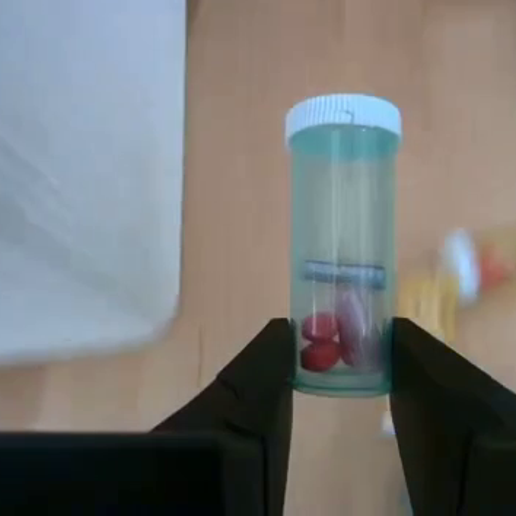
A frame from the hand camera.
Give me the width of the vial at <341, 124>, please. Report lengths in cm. About 2 cm across.
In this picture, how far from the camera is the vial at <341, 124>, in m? Roughly 0.09 m.
